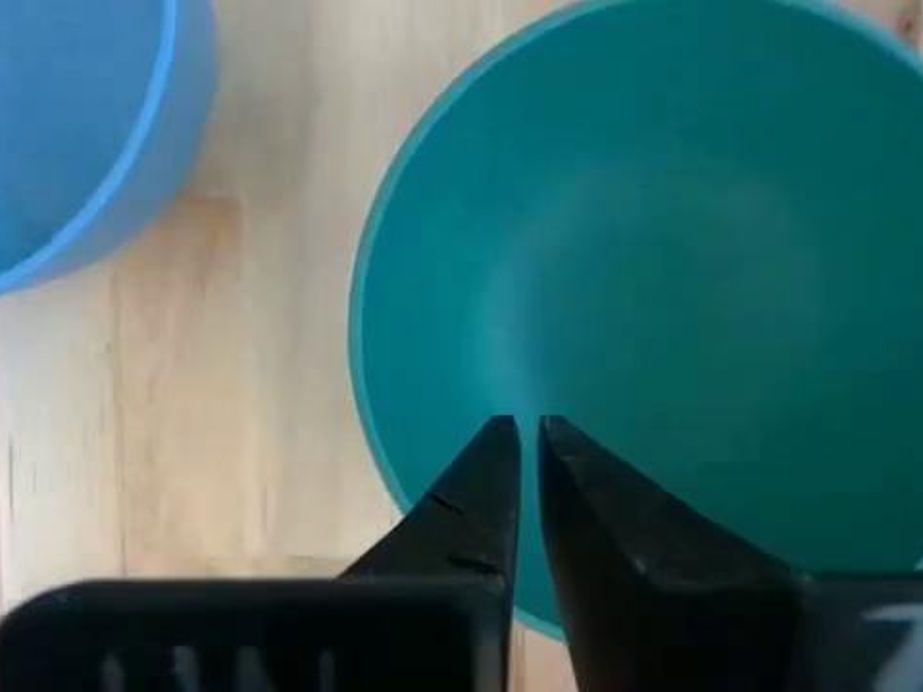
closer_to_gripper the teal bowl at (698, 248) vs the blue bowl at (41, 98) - The teal bowl
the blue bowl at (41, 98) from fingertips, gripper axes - 6.1 inches to the left / 2.4 inches up / 4.9 inches forward
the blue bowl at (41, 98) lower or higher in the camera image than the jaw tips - Higher
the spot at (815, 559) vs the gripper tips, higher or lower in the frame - Lower
